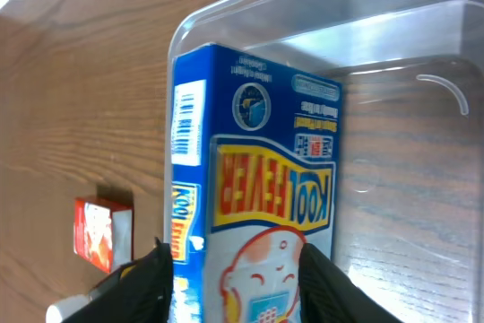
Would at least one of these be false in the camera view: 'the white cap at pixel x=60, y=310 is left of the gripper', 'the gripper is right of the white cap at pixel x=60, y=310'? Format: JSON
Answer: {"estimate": "no"}
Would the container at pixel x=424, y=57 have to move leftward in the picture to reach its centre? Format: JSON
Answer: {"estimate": "yes"}
